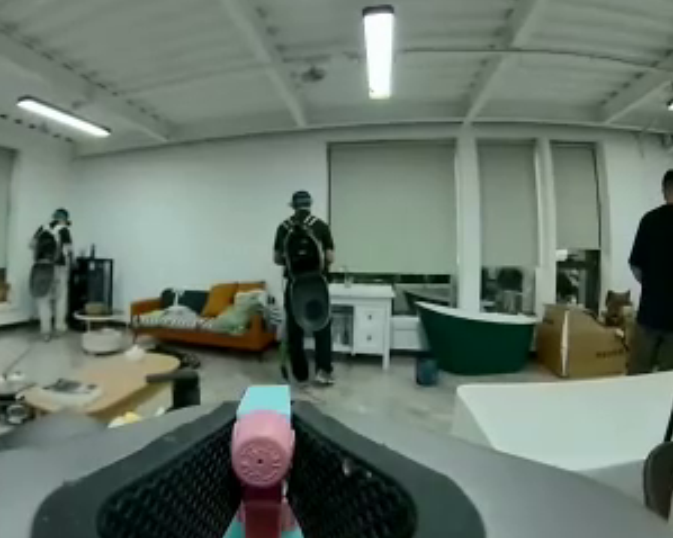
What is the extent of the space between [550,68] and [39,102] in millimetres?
4662

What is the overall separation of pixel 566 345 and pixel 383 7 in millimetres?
3071

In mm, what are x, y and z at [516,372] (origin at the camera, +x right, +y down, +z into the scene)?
(1725, 984, 3137)

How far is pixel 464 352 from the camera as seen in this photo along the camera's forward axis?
3.21 meters

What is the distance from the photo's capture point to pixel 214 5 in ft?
5.80

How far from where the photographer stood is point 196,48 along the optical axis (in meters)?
2.23

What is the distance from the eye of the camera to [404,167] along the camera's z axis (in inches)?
152.57

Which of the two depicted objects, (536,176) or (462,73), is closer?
(462,73)

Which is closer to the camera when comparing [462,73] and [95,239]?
[462,73]

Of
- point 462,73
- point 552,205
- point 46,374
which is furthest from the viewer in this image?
point 552,205

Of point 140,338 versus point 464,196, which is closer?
point 140,338

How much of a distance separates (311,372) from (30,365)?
252.6 centimetres

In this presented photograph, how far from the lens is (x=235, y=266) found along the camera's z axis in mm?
3845

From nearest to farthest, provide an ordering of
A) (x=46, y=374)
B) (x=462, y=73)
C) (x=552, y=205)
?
(x=46, y=374) → (x=462, y=73) → (x=552, y=205)

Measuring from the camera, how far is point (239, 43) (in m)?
2.26

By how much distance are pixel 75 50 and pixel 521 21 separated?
341.1 cm

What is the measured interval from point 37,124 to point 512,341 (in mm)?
6013

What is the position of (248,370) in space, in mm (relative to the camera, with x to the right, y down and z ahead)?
(-781, 947, 3007)

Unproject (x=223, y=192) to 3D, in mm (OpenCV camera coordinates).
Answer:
(-1333, -920, 3836)

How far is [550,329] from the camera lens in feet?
10.42

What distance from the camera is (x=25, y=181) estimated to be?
10.383ft

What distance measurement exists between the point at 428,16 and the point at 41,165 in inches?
191.72

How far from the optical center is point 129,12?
5.426ft
